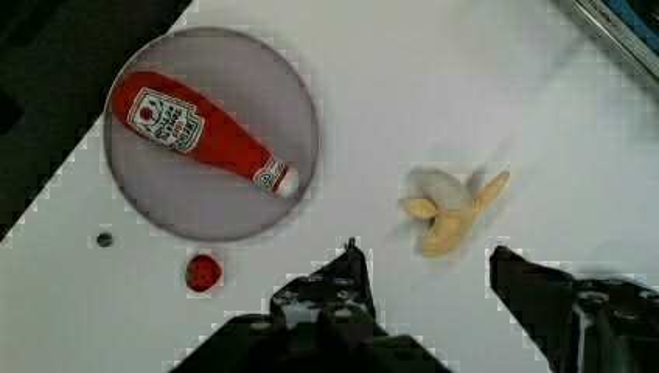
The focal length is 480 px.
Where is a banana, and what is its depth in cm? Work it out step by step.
Position in the image: (446, 213)
Opposite edges: (452, 250), (455, 177)
Size in the image = sqrt((455 - 452)^2 + (250 - 177)^2) = 73 px
Actual size ≈ 8.9 cm
Depth = focal length * actual size / size in the image = 480 * 8.9 / 73 = 58.5 cm
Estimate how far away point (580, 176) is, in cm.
59.6
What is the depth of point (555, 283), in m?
0.135
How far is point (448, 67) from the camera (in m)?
0.596
